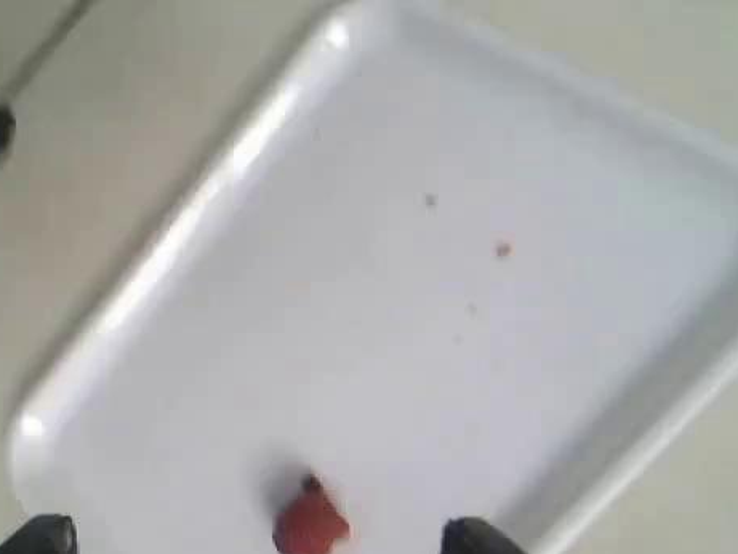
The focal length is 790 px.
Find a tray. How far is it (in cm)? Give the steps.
Pixel: (457, 281)
Opposite edges: (197, 183), (565, 544)
Size in pixels = √((565 − 197)² + (544 − 183)²) = 516 px
True size ≈ 18.9 cm
Distance from the camera = focal length × true size ÷ size in pixels = 790 × 18.9 ÷ 516 = 28.9 cm
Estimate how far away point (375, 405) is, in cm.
27.3
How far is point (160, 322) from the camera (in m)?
0.32
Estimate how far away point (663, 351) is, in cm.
23.6
